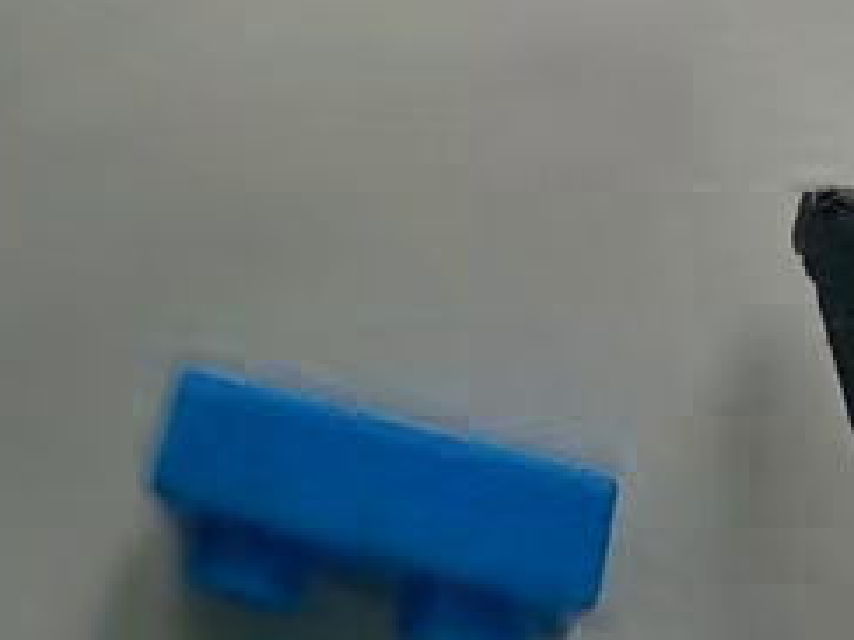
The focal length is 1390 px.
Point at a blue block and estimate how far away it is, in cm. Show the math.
Pixel: (390, 515)
Endpoints: (152, 474), (599, 590)
Span in the image = √((599 - 152)² + (590 - 474)²) = 462 px
Real span ≈ 3.2 cm
Distance from the camera = focal length · real span / span in the image = 1390 · 3.2 / 462 = 9.6 cm
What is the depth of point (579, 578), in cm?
9.2
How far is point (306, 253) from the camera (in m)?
0.12
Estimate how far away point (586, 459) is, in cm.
10.6
